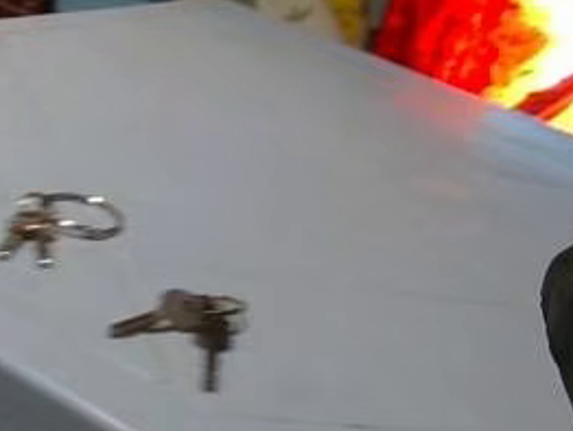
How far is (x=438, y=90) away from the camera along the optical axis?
901 mm

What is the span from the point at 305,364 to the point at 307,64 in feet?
1.768

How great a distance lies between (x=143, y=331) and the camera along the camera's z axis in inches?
13.54

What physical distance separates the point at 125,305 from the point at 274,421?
81mm

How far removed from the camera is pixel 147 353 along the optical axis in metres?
0.333

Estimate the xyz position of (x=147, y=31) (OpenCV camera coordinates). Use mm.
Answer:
(-130, -169, 804)

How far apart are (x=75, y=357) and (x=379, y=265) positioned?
0.655ft

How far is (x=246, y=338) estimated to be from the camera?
1.197 ft

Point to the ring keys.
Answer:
(49, 224)

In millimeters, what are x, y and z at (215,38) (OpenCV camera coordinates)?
(-71, -170, 847)

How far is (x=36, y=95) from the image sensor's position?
555 mm

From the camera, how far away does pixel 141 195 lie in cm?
45.7

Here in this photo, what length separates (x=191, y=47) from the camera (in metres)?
0.799

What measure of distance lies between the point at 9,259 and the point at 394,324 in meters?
0.176

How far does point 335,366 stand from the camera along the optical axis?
14.42 inches
